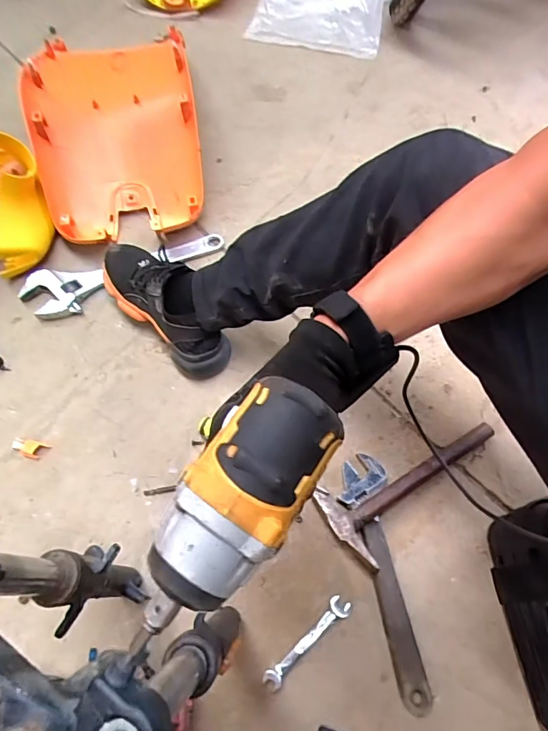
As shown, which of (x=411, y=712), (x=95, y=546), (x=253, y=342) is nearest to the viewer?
(x=411, y=712)

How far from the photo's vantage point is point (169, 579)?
0.713ft

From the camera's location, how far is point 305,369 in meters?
0.300

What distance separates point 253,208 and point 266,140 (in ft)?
0.698

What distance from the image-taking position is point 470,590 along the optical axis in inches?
22.30

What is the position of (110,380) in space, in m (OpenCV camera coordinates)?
(-0.259, 0.023, 0.709)

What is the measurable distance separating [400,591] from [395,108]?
0.999m

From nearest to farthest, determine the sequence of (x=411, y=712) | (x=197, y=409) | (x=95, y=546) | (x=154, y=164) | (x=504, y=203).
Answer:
(x=504, y=203), (x=411, y=712), (x=95, y=546), (x=197, y=409), (x=154, y=164)

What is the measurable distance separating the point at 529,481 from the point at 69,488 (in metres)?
0.644

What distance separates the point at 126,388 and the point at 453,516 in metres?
0.511

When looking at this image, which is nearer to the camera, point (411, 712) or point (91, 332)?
point (411, 712)

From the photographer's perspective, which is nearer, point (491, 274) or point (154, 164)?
point (491, 274)

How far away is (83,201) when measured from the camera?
849mm

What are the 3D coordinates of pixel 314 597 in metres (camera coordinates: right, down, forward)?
(0.051, 0.290, 0.559)

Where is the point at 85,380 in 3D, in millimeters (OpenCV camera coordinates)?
(-298, 24, 707)

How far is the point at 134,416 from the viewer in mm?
672

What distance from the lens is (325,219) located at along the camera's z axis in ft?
1.569

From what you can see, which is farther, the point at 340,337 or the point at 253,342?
the point at 253,342

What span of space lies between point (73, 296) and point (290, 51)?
35.37 inches

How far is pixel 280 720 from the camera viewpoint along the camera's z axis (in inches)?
19.76

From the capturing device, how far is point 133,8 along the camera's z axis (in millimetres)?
1281

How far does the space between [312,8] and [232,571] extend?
1.511 metres

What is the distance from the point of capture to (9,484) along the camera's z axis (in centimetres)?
63.7
